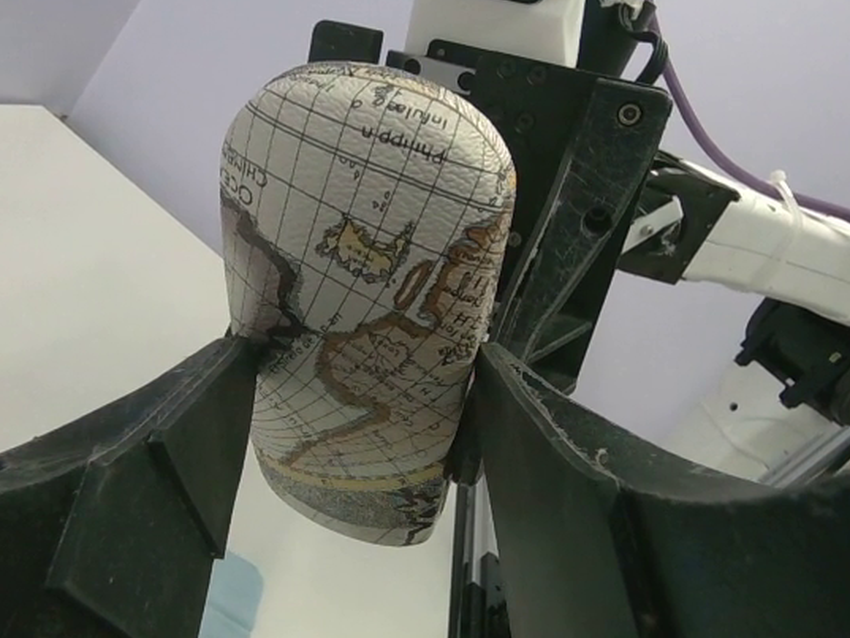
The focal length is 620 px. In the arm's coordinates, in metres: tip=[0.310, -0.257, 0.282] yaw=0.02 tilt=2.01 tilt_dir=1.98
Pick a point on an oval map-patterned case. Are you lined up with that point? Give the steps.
Oval map-patterned case: at (368, 181)
Spot straight below the gripper: (300, 423)
Offset right in the image ≈ -0.026 m (measured parallel to the ground, though from here the point appears right of the landing spot)
Offset up in the image ≈ -0.021 m (measured parallel to the ground, though from here the point appears above the landing spot)
Image right, in the arm's axes = (cos(yaw), sin(yaw)) = (cos(0.02), sin(0.02)) = (1.000, 0.020)
Image up, in the arm's axes = (-sin(yaw), cos(yaw)) = (-0.020, 1.000)
Move = offset right × image right + offset up × image up = -0.026 × (1.000, 0.020) + (-0.021) × (-0.020, 1.000) = (-0.026, -0.022) m
Goal = tip + move = (0.310, -0.257) + (-0.026, -0.022) = (0.284, -0.279) m
Length of the move = √((-0.026)² + (-0.022)²) = 0.034 m
Lined up (within 0.02 m)? 0.034 ≥ 0.02, so no
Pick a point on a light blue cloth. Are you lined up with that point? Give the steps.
Light blue cloth: at (238, 581)
Spot straight below the gripper: (300, 423)
Offset right in the image ≈ 0.091 m (measured parallel to the ground, though from here the point appears left of the landing spot)
Offset up in the image ≈ 0.205 m (measured parallel to the ground, though from here the point appears below the landing spot)
Image right, in the arm's axes = (cos(yaw), sin(yaw)) = (cos(0.02), sin(0.02)) = (1.000, 0.020)
Image up, in the arm's axes = (-sin(yaw), cos(yaw)) = (-0.020, 1.000)
Move = offset right × image right + offset up × image up = 0.091 × (1.000, 0.020) + 0.205 × (-0.020, 1.000) = (0.087, 0.207) m
Goal = tip + move = (0.310, -0.257) + (0.087, 0.207) = (0.397, -0.050) m
Length of the move = √(0.087² + 0.207²) = 0.225 m
Lined up (within 0.02 m)? 0.225 ≥ 0.02, so no
